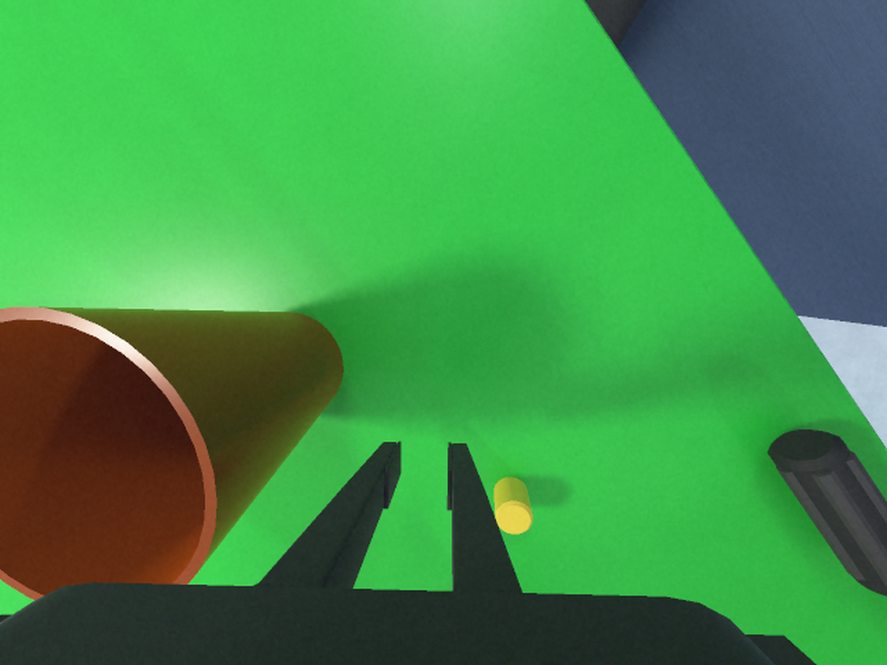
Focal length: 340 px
(1) From fingertips to the screwdriver, what's the distance?
[A] 17.7 cm
[B] 30.0 cm
Solution: A
(2) Does the surface at x=864, y=658 lie on the left-hand or right-hand side of the gripper?
[A] right
[B] left
Solution: A
(3) distance left right from fingers to the cup?
[A] right: 11.4 cm
[B] left: 11.4 cm
Solution: B
(4) would 6 cm of forward travel leave the gripper short of the cylinder
[A] Yes
[B] No
Solution: B
(5) What depth would a depth sensor at the camera report for the cup?
[A] 19.4 cm
[B] 13.1 cm
Solution: B
(6) how far to the surface at x=697, y=295 from gripper tips in each direction
[A] left: 12.9 cm; down: 7.0 cm; forward: 2.3 cm
[B] right: 12.9 cm; up: 7.0 cm; forward: 2.3 cm
[C] right: 12.9 cm; down: 7.0 cm; forward: 2.3 cm
[D] left: 12.9 cm; up: 7.0 cm; forward: 2.3 cm
Solution: B
(7) What's the depth to the surface at x=599, y=298?
[A] 16.7 cm
[B] 8.0 cm
Solution: A
(8) how far is the cylinder off the gripper centerline, left or right?
[A] right: 4.1 cm
[B] left: 4.1 cm
Solution: A
